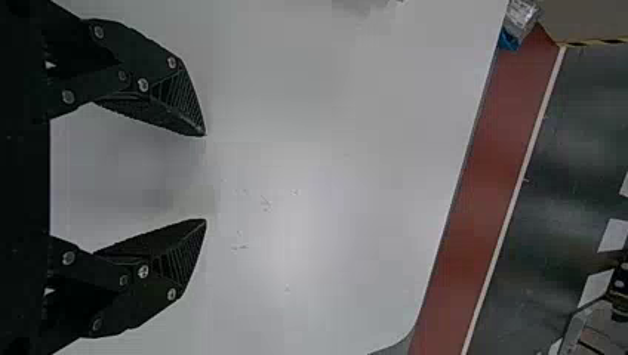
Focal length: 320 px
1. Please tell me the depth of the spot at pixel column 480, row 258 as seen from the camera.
239 cm
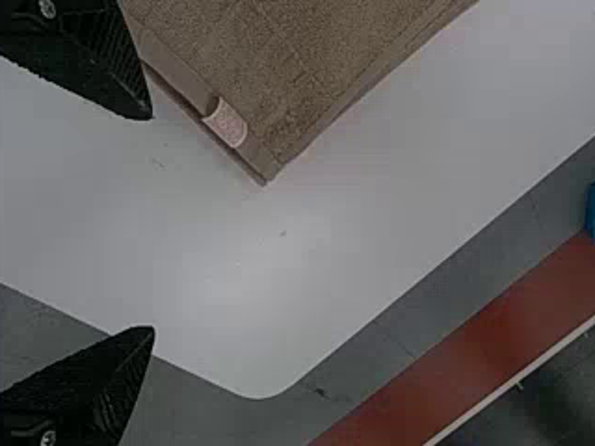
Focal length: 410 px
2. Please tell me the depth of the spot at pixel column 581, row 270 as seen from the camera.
204 cm
